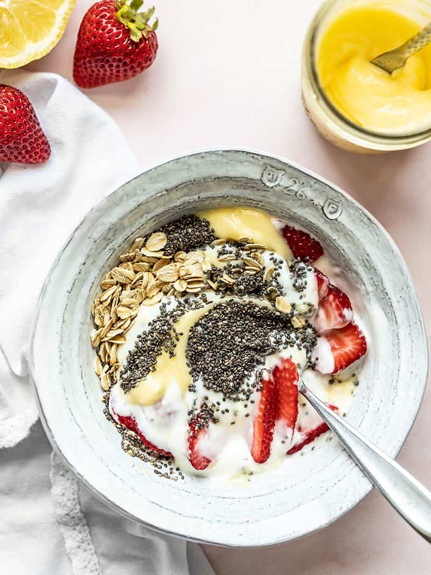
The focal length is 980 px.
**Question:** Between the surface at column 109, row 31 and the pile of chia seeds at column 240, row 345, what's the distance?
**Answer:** around 0.160 metres

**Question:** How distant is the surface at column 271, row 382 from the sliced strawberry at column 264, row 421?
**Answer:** around 0.018 metres

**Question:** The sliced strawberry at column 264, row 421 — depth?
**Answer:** around 0.449 metres

